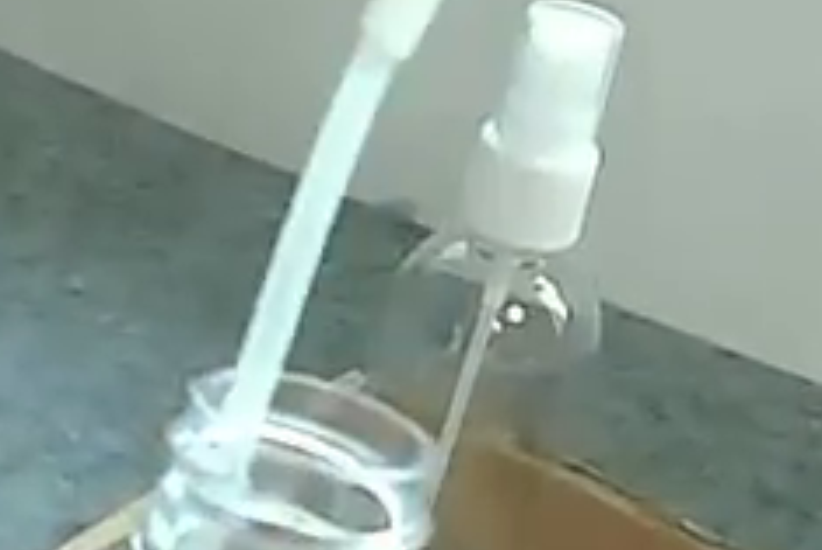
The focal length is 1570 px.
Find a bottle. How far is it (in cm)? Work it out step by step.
Location: (480, 345)
Endpoints: (396, 272), (598, 330)
Apparent span = √((598 − 396)² + (330 − 272)²) = 210 px
Real span ≈ 4.0 cm
Distance from the camera = focal length × real span ÷ apparent span = 1570 × 4.0 ÷ 210 = 29.9 cm
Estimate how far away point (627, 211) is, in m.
0.484
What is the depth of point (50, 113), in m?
0.555
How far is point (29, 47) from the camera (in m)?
0.594
